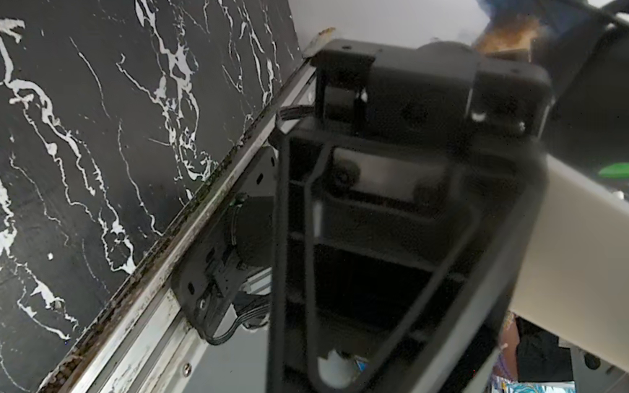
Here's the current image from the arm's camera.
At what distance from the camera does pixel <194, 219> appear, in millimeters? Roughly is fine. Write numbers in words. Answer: four hundred four millimetres
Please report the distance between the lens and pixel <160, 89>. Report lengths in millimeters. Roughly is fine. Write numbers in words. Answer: three hundred sixty-six millimetres
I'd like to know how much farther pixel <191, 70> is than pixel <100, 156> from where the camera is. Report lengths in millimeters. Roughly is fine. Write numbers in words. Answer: ninety millimetres
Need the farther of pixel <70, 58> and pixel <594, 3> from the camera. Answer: pixel <594, 3>
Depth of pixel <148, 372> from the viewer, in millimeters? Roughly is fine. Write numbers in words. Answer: three hundred forty-nine millimetres
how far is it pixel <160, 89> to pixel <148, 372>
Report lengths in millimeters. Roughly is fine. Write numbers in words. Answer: one hundred ninety-eight millimetres
